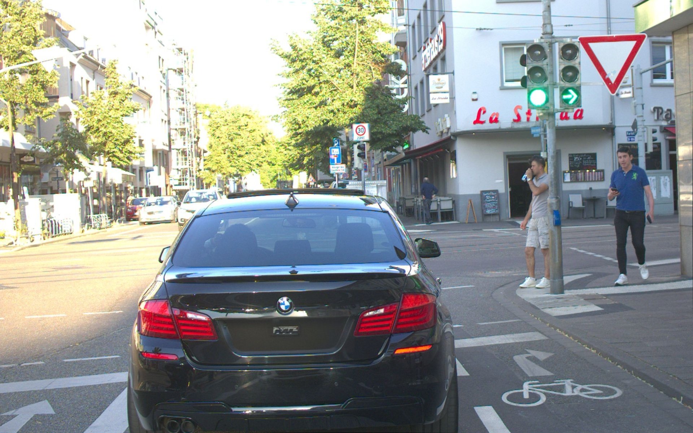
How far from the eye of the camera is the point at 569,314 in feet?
43.9

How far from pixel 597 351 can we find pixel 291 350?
200 inches

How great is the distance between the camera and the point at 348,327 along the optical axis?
20.3 feet

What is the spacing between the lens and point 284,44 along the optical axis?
4788 cm

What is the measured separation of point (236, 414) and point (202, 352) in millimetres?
364

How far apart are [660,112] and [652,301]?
3220 cm

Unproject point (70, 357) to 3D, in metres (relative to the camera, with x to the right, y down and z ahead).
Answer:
(-2.48, 1.32, 11.24)

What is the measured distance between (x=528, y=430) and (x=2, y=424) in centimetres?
344

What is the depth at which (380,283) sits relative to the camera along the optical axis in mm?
6134

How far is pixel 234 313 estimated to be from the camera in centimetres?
651

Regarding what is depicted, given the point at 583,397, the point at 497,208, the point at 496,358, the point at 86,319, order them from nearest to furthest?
the point at 583,397, the point at 496,358, the point at 86,319, the point at 497,208

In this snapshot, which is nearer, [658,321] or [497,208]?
[658,321]

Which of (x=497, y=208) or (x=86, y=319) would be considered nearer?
(x=86, y=319)

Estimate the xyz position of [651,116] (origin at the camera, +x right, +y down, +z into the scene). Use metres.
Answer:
(10.13, -3.13, 40.73)

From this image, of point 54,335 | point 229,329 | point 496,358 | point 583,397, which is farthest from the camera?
point 54,335

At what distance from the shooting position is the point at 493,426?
776 cm

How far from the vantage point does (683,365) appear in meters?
9.32

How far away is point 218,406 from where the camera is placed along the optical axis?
6.12m

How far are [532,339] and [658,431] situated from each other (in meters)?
4.30

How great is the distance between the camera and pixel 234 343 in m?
5.89

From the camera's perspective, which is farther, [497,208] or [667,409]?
[497,208]

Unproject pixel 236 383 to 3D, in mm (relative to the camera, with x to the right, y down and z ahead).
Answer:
(-532, 842, 6108)

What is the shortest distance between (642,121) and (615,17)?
3.85 metres
